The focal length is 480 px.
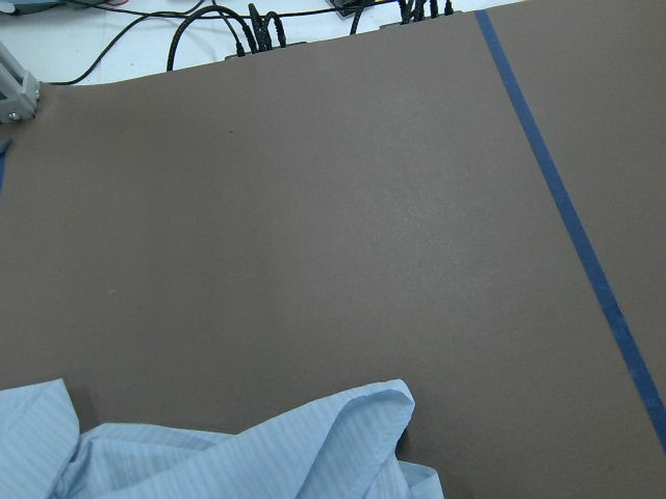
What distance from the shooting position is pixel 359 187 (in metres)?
0.34

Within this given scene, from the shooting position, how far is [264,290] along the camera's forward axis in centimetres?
30.7

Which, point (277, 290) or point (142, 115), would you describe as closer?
point (277, 290)

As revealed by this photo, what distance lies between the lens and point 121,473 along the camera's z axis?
26.3 cm

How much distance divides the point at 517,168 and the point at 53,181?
13.44 inches

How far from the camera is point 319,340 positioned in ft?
0.95

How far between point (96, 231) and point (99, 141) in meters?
0.08

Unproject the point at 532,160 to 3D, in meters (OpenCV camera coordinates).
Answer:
(0.137, -0.060, 0.332)

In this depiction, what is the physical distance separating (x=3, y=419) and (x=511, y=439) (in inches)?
11.49

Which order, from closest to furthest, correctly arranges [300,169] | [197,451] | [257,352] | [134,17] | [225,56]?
[197,451], [257,352], [300,169], [225,56], [134,17]

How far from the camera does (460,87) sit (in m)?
0.37

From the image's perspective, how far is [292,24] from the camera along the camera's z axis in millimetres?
573

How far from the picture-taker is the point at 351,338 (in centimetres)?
28.7

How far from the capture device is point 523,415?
0.26 metres

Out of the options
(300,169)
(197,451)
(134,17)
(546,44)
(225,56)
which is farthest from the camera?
(134,17)

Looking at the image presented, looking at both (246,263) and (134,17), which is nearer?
(246,263)

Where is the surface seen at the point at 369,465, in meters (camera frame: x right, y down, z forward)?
(0.019, 0.114, 0.251)

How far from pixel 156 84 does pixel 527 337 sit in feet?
1.13

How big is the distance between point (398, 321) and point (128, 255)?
188 millimetres

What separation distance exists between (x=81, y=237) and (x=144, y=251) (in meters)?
0.05

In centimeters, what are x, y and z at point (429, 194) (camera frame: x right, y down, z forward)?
(6.5, -3.6, 32.8)

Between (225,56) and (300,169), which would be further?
(225,56)

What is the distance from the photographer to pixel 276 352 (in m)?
0.29
